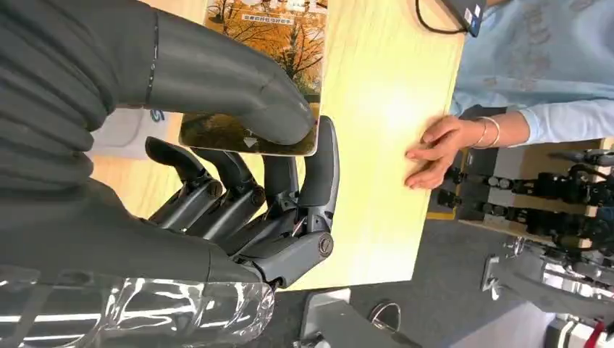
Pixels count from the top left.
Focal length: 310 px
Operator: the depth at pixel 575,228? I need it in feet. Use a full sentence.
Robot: Judging by eye, pixel 575,228 is 5.1 ft from the camera.
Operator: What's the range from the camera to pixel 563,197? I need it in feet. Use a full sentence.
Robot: Pixel 563,197 appears at a camera distance of 5.4 ft.
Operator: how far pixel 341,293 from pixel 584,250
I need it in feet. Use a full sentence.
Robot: The distance separating pixel 341,293 and pixel 584,250 is roughly 3.9 ft.
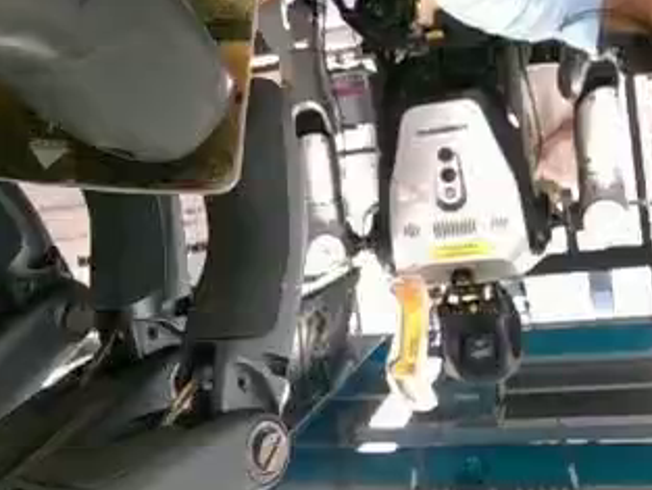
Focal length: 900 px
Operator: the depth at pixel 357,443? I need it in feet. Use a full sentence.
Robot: Judging by eye, pixel 357,443 is 13.9 ft from the camera.
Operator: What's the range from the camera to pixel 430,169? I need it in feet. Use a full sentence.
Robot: Pixel 430,169 appears at a camera distance of 5.9 ft.
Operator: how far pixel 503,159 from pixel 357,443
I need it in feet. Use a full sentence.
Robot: The distance separating pixel 503,159 and pixel 357,443 is roughly 8.9 ft.
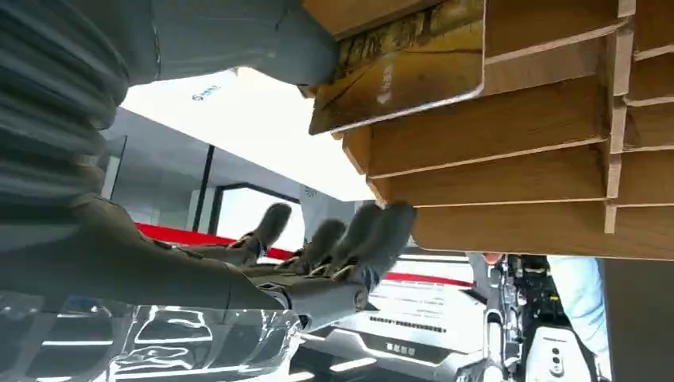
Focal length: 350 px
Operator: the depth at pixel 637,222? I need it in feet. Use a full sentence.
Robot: Judging by eye, pixel 637,222 is 0.5 ft from the camera.
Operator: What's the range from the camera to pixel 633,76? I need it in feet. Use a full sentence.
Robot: Pixel 633,76 appears at a camera distance of 0.3 ft.
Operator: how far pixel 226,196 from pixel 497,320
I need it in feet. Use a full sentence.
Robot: The distance separating pixel 226,196 and pixel 497,320 is roughly 7.2 ft.
